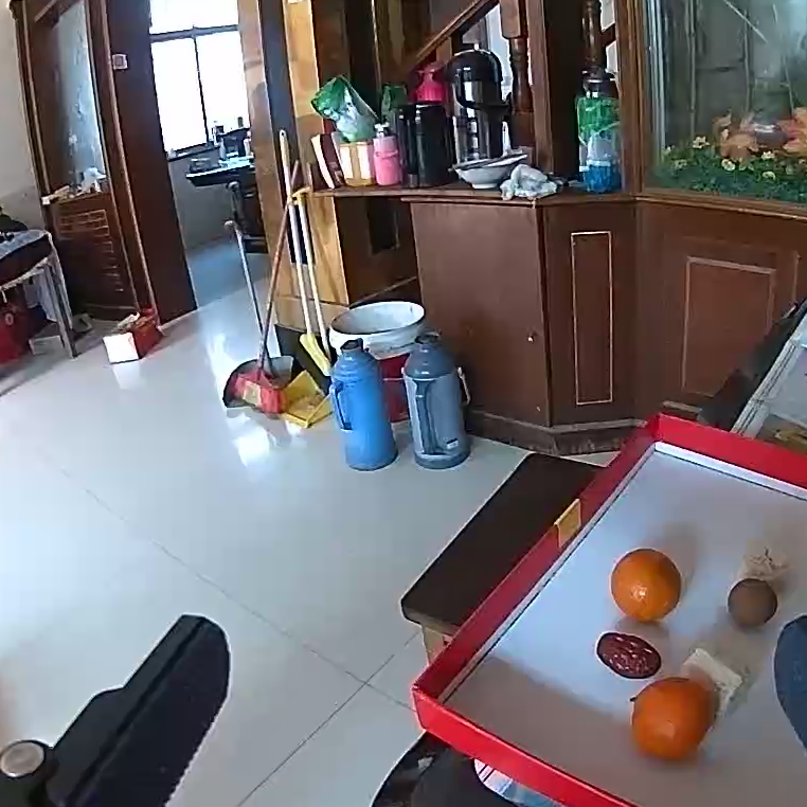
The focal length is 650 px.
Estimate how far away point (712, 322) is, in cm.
147.7
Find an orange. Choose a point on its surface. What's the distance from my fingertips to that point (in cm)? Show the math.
Where the fingertips would meet: pixel (498, 607), depth: about 13.1 cm
Orange: pixel (644, 578), depth: about 28.5 cm
Ahead = object depth - fingertip depth = 28.5 - 13.1 = 15.4 cm
Right of the fingertips: about 6.6 cm
Down from the fingertips: about 2.9 cm
Straight-line distance = sqrt(ahead^2 + right^2 + down^2) = sqrt(15.4^2 + 6.6^2 + 2.9^2) = 17.0 cm
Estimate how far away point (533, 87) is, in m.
1.438
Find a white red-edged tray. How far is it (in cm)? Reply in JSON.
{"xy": [520, 693], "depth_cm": 26.5}
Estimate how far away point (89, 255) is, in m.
3.214
